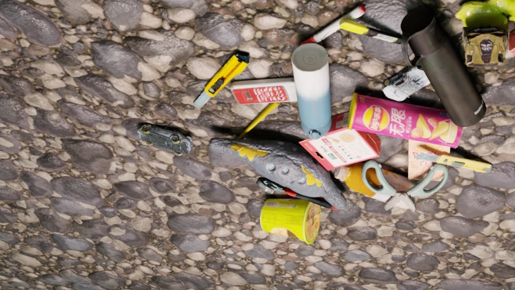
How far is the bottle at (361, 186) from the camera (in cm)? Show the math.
Opposite edges: (333, 173), (414, 204)
Physical span across the line of sight ≈ 18.9 cm
Span in pixels = sqrt((414 - 333)^2 + (204 - 173)^2) = 87 px
Focal length ≈ 630 px
Depth = focal length * physical span / span in pixels = 630 * 18.9 / 87 = 136.9 cm
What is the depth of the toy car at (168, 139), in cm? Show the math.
Opposite edges: (137, 128), (192, 147)
Physical span across the line of sight ≈ 12.6 cm
Span in pixels = sqrt((192 - 137)^2 + (147 - 128)^2) = 58 px
Depth = focal length * physical span / span in pixels = 630 * 12.6 / 58 = 136.9 cm
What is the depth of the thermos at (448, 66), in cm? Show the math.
Opposite edges: (408, 9), (476, 123)
Physical span across the line of sight ≈ 22.5 cm
Span in pixels = sqrt((476 - 408)^2 + (123 - 9)^2) = 133 px
Depth = focal length * physical span / span in pixels = 630 * 22.5 / 133 = 106.6 cm
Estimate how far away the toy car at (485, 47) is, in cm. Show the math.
Opposite edges: (463, 45), (507, 45)
Physical span across the line of sight ≈ 7.2 cm
Span in pixels = 507 - 463 = 44 px
Depth = focal length * physical span / span in pixels = 630 * 7.2 / 44 = 103.1 cm
